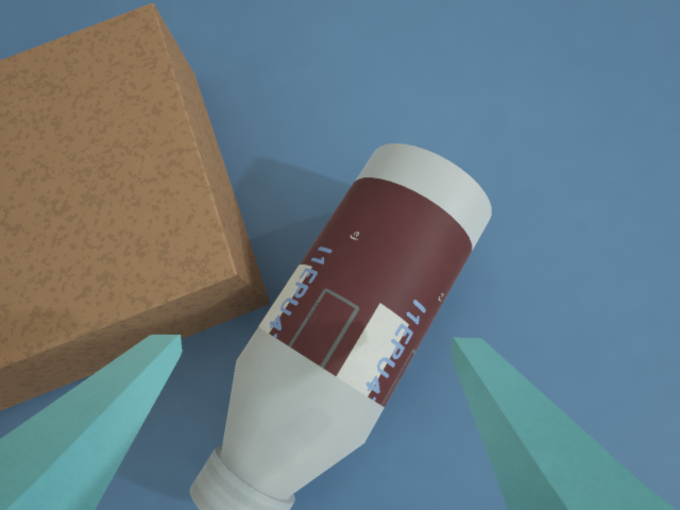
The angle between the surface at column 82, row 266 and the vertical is 90 deg.
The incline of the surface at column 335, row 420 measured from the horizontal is 37 deg.
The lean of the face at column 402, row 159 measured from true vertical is 69 deg.
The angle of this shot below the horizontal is 70 deg.
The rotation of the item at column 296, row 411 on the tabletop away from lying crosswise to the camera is 58 deg.
